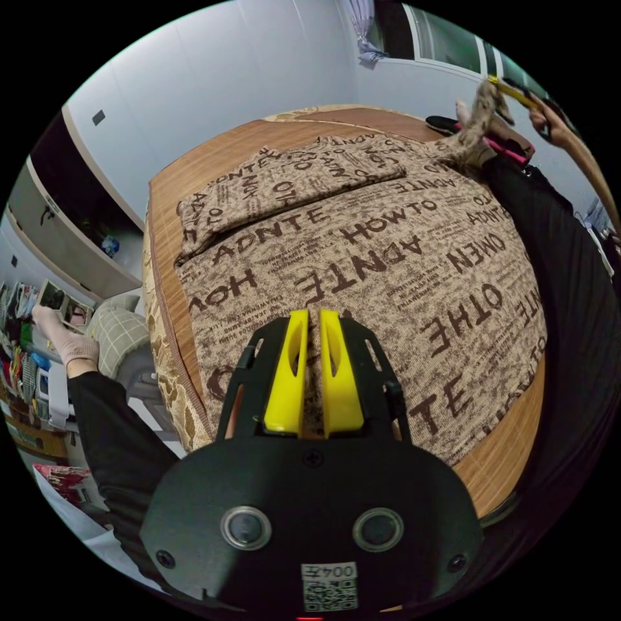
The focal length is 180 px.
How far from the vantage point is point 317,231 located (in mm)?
268

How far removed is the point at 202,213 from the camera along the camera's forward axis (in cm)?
30.6

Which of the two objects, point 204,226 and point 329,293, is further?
point 204,226

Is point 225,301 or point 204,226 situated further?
point 204,226

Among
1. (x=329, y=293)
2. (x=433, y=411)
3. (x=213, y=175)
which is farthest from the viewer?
(x=213, y=175)

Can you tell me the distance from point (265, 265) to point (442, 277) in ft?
0.82

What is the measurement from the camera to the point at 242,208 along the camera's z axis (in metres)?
0.29

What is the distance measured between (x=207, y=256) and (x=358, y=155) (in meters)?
0.46

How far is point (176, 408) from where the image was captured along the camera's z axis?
0.633 feet

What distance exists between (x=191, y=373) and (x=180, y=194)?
63.0 centimetres

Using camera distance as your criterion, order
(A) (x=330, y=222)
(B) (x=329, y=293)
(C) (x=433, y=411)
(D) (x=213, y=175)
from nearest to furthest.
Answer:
(C) (x=433, y=411) < (B) (x=329, y=293) < (A) (x=330, y=222) < (D) (x=213, y=175)

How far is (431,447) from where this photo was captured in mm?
137

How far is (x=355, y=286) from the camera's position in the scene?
0.731 ft

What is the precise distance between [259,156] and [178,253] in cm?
38.0

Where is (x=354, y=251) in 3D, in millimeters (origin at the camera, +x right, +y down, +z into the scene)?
(58, -90, 245)

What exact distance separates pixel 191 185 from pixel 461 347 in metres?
0.83

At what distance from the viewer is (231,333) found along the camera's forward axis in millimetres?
213

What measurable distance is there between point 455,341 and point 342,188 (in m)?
0.33

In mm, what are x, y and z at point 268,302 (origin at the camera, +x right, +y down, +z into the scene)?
(-58, -16, 226)

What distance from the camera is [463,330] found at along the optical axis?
0.595 feet

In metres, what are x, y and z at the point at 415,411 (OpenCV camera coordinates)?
(0.106, 0.100, 0.156)

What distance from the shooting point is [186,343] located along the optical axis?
0.22 metres

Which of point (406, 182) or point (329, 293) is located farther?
point (406, 182)
